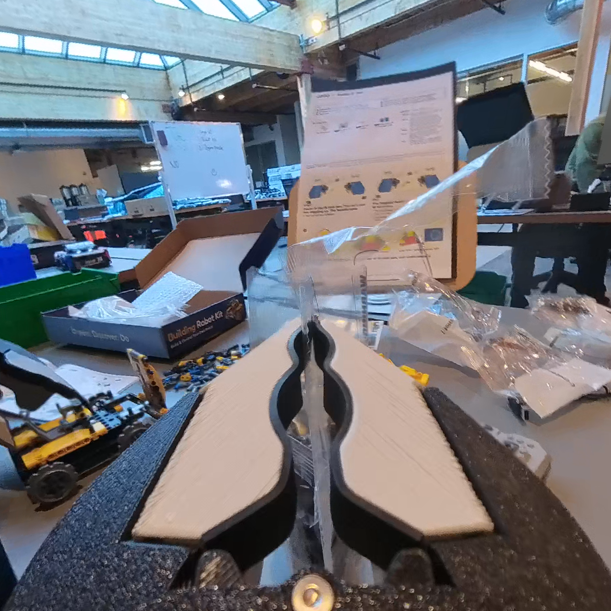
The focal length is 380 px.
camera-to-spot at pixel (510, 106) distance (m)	1.5
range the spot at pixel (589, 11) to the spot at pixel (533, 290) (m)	4.7
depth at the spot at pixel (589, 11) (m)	5.0
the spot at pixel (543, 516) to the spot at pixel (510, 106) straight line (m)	1.8
